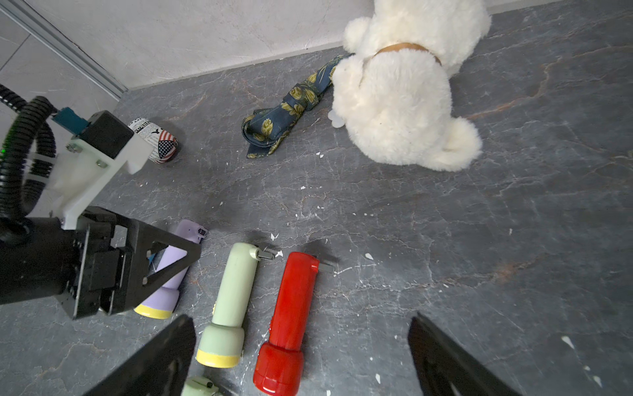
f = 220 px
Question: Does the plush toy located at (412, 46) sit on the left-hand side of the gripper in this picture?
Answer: No.

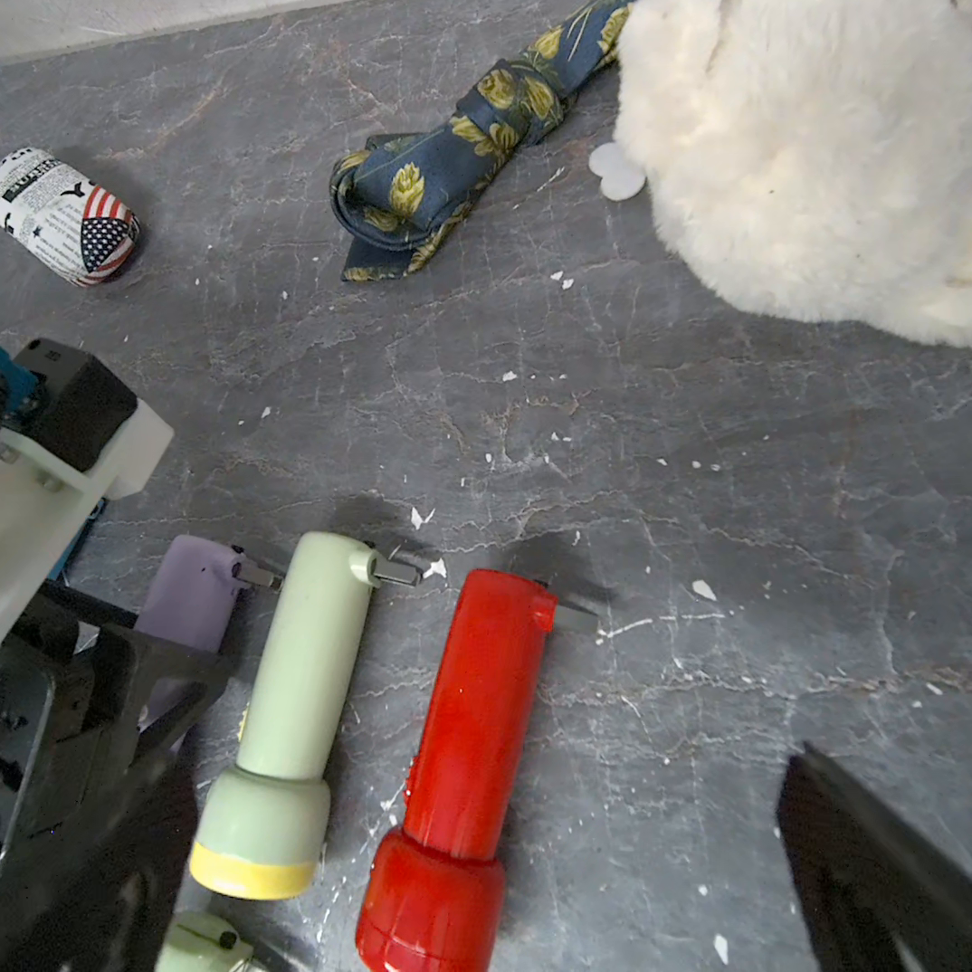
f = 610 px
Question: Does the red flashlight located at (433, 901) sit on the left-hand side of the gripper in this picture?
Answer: Yes.

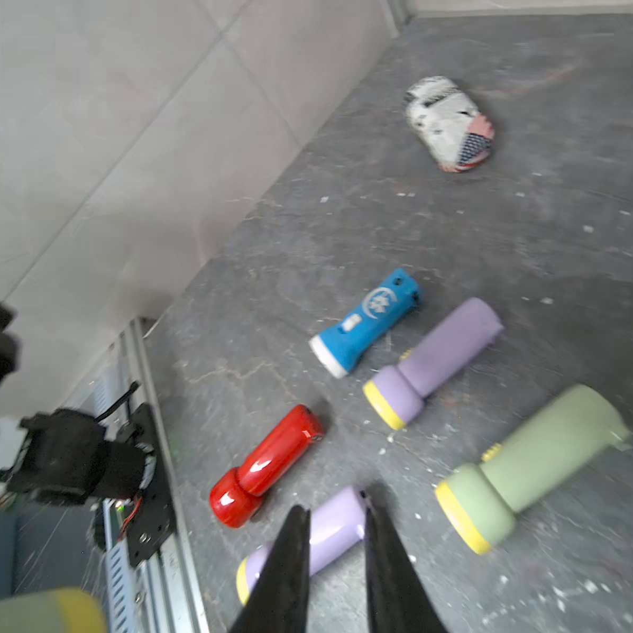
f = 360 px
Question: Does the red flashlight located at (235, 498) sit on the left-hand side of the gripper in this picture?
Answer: Yes.

